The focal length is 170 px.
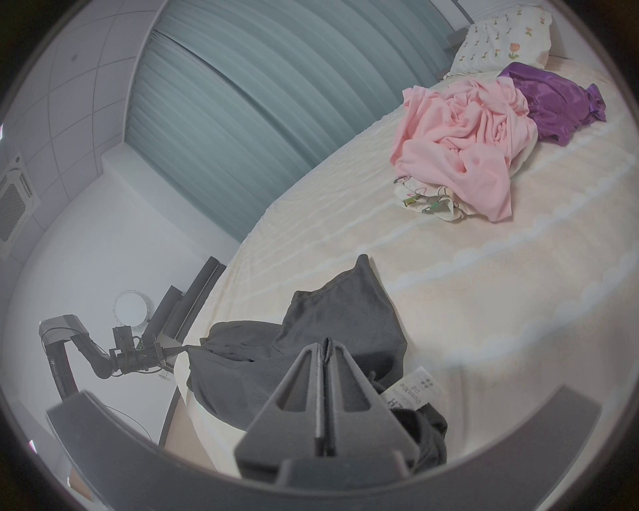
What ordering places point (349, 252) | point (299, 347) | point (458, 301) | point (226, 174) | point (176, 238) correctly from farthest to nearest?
point (176, 238) > point (226, 174) > point (349, 252) > point (299, 347) > point (458, 301)

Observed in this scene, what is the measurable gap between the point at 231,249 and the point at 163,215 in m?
1.095

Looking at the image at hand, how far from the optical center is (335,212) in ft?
1.277

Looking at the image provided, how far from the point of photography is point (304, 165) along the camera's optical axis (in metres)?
1.470

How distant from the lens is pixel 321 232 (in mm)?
372

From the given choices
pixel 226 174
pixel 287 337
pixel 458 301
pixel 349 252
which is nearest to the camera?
pixel 458 301

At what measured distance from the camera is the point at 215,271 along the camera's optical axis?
214.1 cm

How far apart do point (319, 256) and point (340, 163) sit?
1.860ft

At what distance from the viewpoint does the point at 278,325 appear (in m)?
0.244

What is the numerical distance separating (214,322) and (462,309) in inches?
27.05

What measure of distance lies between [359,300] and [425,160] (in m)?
0.183

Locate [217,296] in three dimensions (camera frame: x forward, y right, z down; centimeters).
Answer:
(76.3, -50.2, 20.0)

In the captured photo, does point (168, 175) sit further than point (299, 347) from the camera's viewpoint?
Yes

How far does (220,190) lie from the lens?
1857 millimetres

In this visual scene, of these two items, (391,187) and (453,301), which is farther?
(391,187)

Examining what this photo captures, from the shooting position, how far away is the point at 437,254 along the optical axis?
0.495ft

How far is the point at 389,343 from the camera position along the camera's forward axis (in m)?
0.125

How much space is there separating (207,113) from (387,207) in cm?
197.0

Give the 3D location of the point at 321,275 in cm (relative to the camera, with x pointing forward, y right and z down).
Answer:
(27.1, 0.4, 3.1)

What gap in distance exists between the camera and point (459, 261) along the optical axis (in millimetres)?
130

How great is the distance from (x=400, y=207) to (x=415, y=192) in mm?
42

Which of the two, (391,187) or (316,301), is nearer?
(316,301)

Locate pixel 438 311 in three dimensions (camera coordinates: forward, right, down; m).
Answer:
(0.120, 0.097, 0.045)
